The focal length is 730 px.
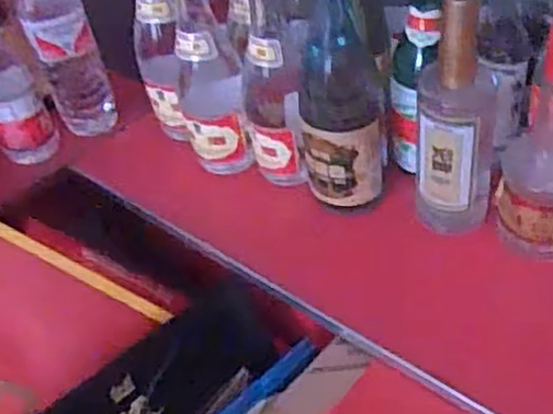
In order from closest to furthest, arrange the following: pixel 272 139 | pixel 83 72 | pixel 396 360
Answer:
pixel 396 360 < pixel 272 139 < pixel 83 72

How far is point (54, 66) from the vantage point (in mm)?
852

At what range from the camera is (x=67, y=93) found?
88.4 cm

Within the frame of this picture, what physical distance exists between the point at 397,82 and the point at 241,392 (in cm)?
35.5

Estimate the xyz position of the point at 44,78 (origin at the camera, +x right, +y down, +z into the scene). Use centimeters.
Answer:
(-24.6, -14.2, 87.0)

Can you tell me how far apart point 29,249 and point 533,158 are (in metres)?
0.506

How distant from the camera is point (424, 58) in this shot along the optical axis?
2.286 feet

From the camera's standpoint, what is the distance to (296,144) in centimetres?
75.8

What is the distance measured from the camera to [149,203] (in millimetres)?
930

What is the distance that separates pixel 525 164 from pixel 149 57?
1.392 ft

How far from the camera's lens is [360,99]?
27.15 inches

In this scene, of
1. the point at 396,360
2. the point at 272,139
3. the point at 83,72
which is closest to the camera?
the point at 396,360

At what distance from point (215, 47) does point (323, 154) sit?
0.153 m

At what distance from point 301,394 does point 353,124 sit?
0.835ft

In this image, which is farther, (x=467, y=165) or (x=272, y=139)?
(x=272, y=139)

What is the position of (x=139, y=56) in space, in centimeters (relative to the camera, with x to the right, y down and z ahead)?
(-14.3, -16.4, 84.3)

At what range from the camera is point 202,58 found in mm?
755

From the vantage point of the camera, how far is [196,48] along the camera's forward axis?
2.452ft

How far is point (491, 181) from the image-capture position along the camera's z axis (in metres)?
0.717

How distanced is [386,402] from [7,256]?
409 millimetres

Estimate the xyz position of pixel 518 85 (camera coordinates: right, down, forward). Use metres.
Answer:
(0.242, -0.123, 0.708)

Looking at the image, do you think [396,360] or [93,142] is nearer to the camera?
[396,360]
